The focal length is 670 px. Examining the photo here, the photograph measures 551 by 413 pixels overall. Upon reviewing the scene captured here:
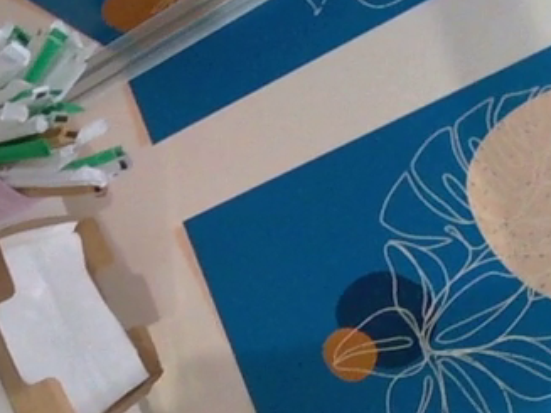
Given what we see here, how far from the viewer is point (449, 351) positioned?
29.69 inches

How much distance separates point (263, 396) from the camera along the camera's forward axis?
799 mm

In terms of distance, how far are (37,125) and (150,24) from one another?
1.565ft

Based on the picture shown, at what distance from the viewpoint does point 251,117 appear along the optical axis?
0.84 m

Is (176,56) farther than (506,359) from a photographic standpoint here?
Yes

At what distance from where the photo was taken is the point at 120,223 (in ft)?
2.85

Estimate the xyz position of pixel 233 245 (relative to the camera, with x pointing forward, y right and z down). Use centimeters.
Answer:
(83.0, -5.4, 4.9)

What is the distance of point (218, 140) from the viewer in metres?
0.85

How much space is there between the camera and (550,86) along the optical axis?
2.494 feet

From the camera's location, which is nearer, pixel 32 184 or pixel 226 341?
pixel 32 184

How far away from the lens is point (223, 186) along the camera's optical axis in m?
0.84

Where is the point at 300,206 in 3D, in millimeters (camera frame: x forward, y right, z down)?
(814, 28, 1)

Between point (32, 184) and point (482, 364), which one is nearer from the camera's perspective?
point (32, 184)

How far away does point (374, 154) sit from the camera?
2.622 ft

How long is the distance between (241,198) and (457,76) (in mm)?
283

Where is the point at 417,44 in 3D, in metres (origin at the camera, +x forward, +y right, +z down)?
(0.800, 0.159, -0.185)

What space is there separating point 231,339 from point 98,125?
0.37 metres

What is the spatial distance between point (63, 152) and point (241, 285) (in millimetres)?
427

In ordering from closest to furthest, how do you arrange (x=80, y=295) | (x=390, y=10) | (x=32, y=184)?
1. (x=32, y=184)
2. (x=80, y=295)
3. (x=390, y=10)

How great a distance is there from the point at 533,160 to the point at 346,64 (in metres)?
0.23

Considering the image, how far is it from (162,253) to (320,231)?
20.7cm

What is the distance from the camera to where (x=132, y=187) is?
34.31 inches

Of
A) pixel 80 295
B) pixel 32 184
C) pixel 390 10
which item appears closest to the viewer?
pixel 32 184
